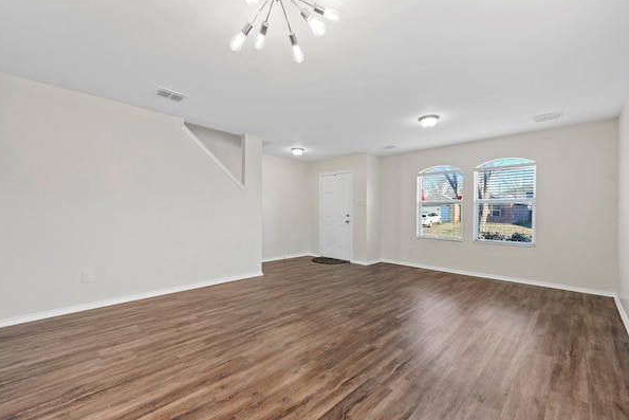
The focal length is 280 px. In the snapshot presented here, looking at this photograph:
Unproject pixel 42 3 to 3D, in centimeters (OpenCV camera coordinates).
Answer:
(-188, -142, 194)

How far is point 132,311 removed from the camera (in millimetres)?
3322

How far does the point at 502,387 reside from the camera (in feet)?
6.24

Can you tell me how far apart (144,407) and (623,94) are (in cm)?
546

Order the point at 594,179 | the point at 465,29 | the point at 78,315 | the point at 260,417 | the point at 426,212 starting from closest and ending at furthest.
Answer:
the point at 260,417, the point at 465,29, the point at 78,315, the point at 594,179, the point at 426,212

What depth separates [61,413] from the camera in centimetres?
166

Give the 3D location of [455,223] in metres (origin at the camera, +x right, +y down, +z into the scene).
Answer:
(2.87, 0.28, 5.61)

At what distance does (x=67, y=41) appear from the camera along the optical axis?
237cm

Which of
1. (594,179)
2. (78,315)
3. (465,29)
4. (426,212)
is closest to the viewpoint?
(465,29)

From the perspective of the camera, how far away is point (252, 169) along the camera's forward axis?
507 centimetres

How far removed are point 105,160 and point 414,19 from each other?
379cm

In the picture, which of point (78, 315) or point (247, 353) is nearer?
point (247, 353)

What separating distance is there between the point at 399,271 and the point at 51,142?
5.69 metres

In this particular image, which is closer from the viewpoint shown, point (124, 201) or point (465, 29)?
point (465, 29)

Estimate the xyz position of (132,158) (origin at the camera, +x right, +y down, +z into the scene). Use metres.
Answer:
(-2.46, -0.70, 3.75)

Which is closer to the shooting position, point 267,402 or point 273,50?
point 267,402

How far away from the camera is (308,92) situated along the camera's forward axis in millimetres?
3234

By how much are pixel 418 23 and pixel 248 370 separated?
2.89 metres

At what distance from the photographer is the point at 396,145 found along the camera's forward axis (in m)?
5.67

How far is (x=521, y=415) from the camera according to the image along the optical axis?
1.64 meters

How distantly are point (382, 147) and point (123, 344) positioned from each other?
5276mm

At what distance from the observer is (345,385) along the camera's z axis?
1909 mm

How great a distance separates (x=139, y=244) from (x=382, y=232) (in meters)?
5.04
